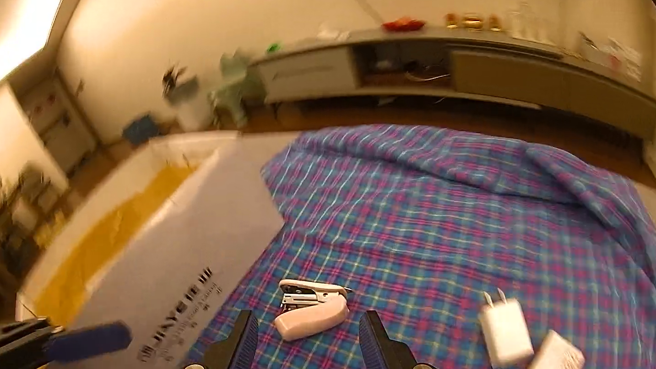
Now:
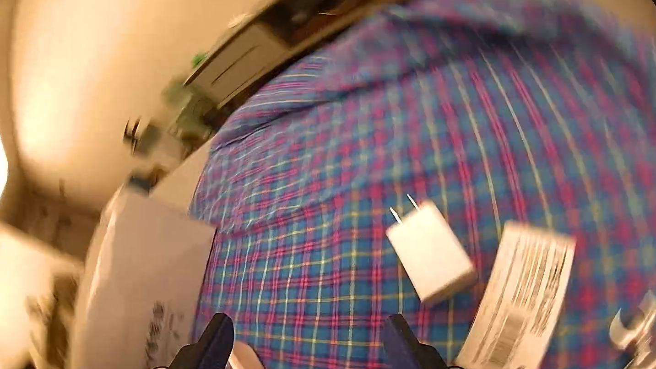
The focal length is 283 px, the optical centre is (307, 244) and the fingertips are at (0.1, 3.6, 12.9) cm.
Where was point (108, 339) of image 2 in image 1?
[143, 282]
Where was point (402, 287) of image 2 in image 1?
[475, 348]
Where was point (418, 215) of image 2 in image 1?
[506, 306]
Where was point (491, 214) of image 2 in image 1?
[541, 322]
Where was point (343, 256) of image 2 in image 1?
[435, 310]
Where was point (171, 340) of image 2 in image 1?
[200, 310]
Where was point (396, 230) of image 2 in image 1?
[490, 311]
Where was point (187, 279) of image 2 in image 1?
[243, 256]
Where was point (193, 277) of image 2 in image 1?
[248, 257]
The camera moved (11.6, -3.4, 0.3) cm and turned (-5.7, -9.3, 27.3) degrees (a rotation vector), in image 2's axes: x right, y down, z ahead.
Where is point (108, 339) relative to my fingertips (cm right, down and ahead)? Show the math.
Same point in image 1: (143, 282)
Lens distortion: too large to triangulate
Estimated depth ~ 20.9 cm
Right of the camera ~ -19.0 cm
Down from the camera ~ 9.0 cm
Offset = (right, down, depth) - fingertips = (-19.0, 9.0, 20.9) - (0.1, 3.6, 12.9) = (-19.1, 5.4, 8.0) cm
Between the fingers? no
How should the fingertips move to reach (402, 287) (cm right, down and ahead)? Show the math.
Same point in image 1: (475, 348)
Lens distortion: too large to triangulate
Estimated depth ~ 15.0 cm
Right of the camera ~ 5.3 cm
Down from the camera ~ 2.4 cm
Offset = (right, down, depth) - fingertips = (5.3, 2.4, 15.0) - (0.1, 3.6, 12.9) = (5.2, -1.2, 2.1) cm
Between the fingers? no
